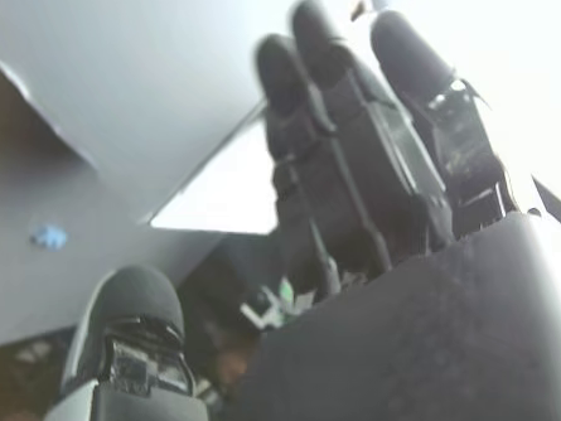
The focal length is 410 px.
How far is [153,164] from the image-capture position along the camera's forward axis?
19.4 centimetres

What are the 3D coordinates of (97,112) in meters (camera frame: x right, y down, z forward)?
(-0.083, -0.045, 0.204)

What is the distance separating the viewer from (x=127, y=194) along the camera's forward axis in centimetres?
19.6

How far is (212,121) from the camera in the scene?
7.40 inches

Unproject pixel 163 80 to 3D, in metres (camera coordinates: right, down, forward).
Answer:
(-0.052, -0.059, 0.196)

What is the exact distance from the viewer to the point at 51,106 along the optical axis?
0.694ft

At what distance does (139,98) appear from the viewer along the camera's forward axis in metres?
0.199

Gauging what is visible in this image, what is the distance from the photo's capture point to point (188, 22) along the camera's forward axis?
0.196 m

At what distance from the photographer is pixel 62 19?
0.215 metres

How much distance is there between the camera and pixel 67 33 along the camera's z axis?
0.213m

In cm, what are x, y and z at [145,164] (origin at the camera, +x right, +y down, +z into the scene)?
(-5.9, -2.1, 19.5)

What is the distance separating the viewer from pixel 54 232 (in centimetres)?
45.7
